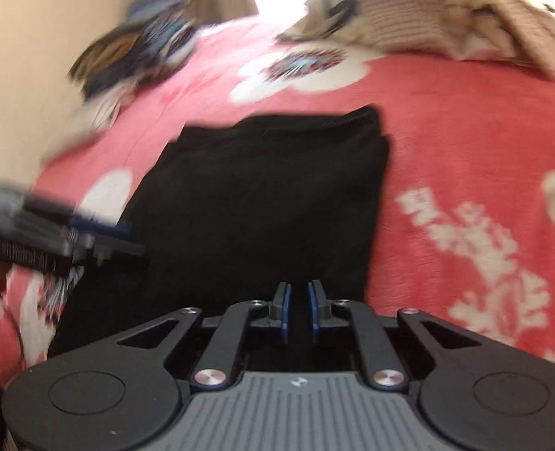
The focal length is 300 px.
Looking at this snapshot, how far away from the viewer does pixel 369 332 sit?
0.074 m

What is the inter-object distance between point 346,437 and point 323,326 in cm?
5.0

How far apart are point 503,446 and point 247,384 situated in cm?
5.1

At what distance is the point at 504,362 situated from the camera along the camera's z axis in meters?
0.050

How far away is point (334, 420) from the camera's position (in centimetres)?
4.4

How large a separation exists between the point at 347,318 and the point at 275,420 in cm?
5.1

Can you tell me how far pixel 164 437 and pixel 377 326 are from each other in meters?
0.061

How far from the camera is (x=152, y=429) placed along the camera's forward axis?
4.0 cm

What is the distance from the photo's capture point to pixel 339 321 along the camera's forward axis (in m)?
0.091

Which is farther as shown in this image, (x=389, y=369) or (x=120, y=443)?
(x=389, y=369)

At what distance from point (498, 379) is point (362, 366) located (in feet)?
0.104

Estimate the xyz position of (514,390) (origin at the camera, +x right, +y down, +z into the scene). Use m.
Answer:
(0.048, 0.034, 0.041)

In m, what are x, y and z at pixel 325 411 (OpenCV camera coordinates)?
(0.008, 0.033, 0.046)

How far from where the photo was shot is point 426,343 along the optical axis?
0.065 m

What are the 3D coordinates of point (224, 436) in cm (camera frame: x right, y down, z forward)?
(-0.9, 3.4, 4.0)

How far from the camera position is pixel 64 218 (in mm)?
181

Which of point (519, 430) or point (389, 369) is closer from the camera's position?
point (519, 430)

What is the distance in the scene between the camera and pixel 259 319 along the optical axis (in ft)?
0.310

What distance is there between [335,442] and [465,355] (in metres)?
0.039

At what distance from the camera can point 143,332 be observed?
0.076m
